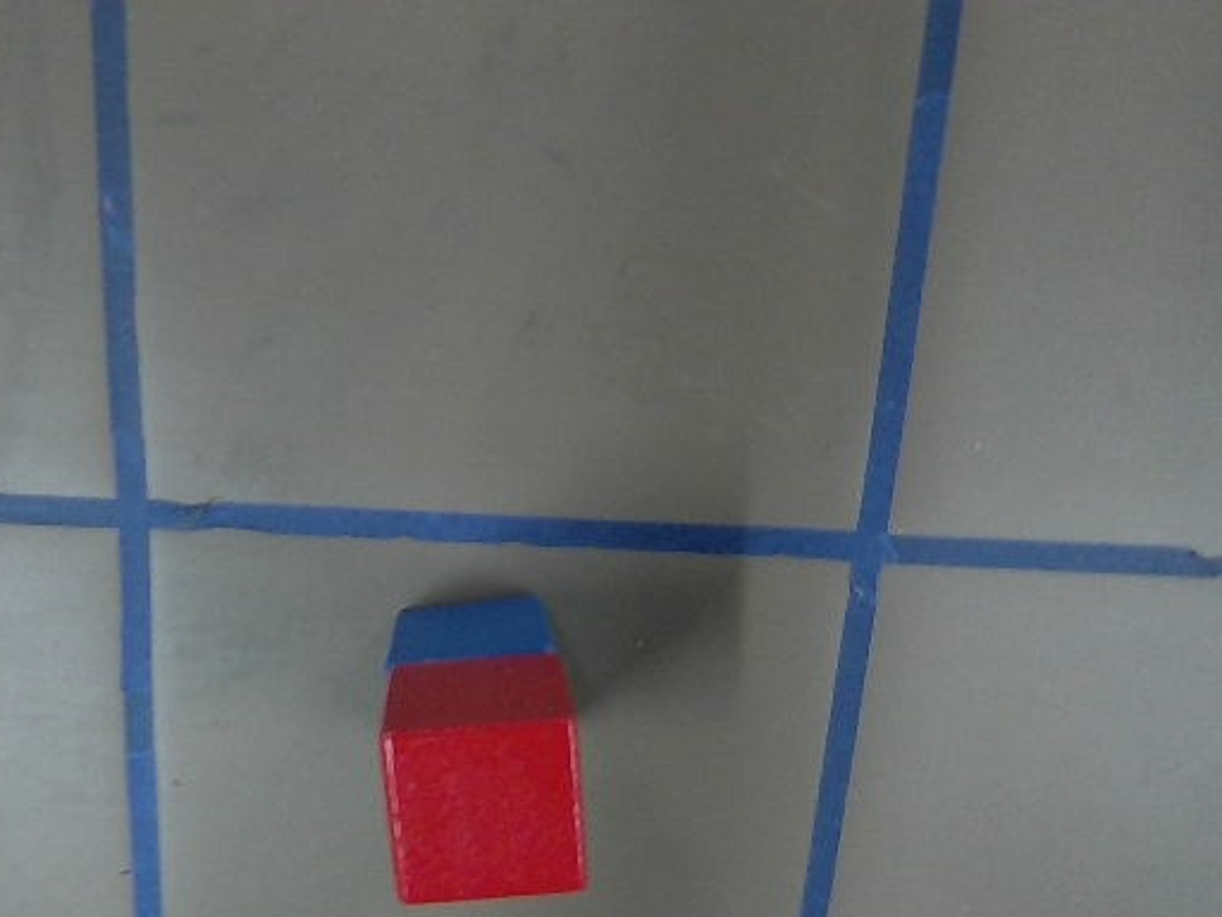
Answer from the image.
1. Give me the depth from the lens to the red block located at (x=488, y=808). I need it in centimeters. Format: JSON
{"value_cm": 27.6}
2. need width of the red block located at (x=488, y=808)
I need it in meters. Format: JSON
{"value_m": 0.048}
